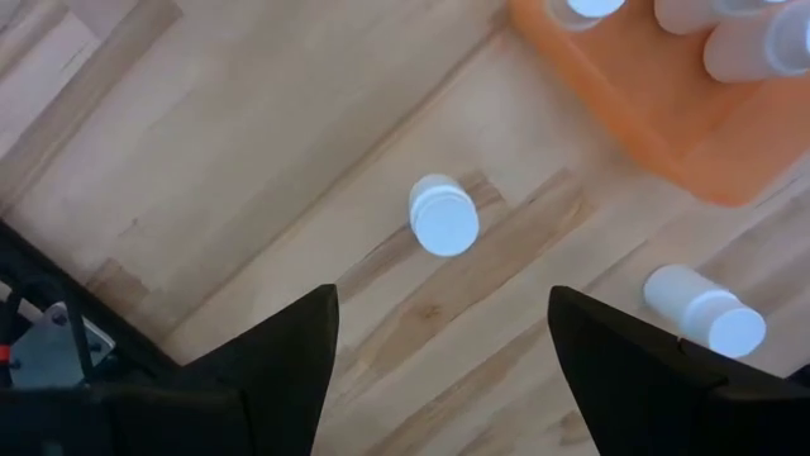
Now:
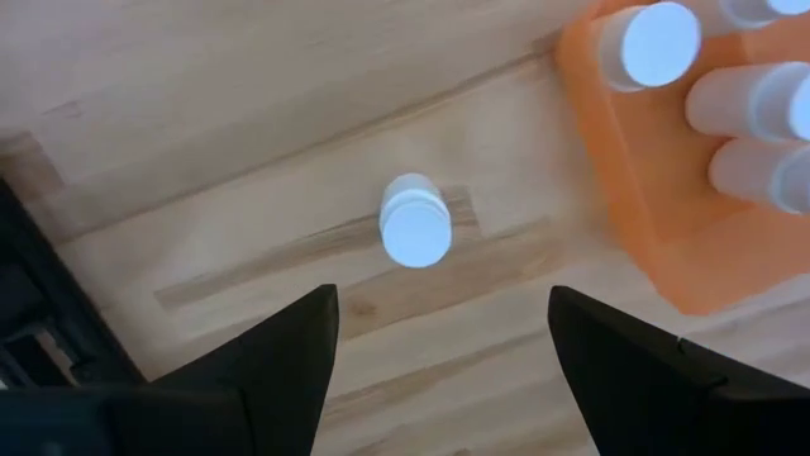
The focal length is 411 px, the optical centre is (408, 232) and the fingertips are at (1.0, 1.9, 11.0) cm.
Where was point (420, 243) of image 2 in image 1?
[453, 232]
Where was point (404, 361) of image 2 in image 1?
[482, 346]
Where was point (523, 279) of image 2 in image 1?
[563, 233]
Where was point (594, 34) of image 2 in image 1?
out of view
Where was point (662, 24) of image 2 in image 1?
out of view
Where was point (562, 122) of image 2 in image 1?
[544, 78]
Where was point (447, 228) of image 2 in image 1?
[473, 211]
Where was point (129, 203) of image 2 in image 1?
[204, 287]
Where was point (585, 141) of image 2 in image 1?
[572, 87]
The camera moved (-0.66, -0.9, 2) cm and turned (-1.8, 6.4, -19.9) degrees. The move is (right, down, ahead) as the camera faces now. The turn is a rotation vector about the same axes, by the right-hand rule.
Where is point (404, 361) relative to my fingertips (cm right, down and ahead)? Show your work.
Same point in image 1: (482, 346)
Lens distortion: small
Corrected for the turn = (482, 346) rotated by (1.8, -6.4, 19.9) degrees = (396, 342)
Shift in y = 342 - 361 = -19 px
Pixels from centre = 342 - 232 = 110 px
Depth = (focal length * move down - pixels from centre * move ahead) / shift = (411 * (-0.9) - 110 * 2) / (-19) = (-369.9 - 220) / (-19) = -589.9 / (-19) = 31.0 cm
Right of the camera = (x - centre x) * depth / focal length = (404 - 408) * 31.0 / 411 = -0.3 cm
Down from the camera = (y - centre y) * depth / focal length = (361 - 232) * 31.0 / 411 = 9.7 cm
From the fingertips = (right, down, depth) - fingertips = (-0.3, 9.7, 31.0) - (1.0, 1.9, 11.0) = (-1.3, 7.8, 20.0) cm
If I closed now, would that point be between the fingertips? no
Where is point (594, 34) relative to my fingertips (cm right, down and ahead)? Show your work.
Same point in image 1: out of view, so can't triangulate
Depth ~ 21.1 cm
Right of the camera = (x - centre x) * depth / focal length = (594 - 408) * 21.1 / 411 = 9.5 cm
Down from the camera = (y - centre y) * depth / focal length = (34 - 232) * 21.1 / 411 = -10.2 cm
From the fingertips = (right, down, depth) - fingertips = (9.5, -10.2, 21.1) - (1.0, 1.9, 11.0) = (8.5, -12.1, 10.1) cm
If I closed now, would that point be between the fingertips? no
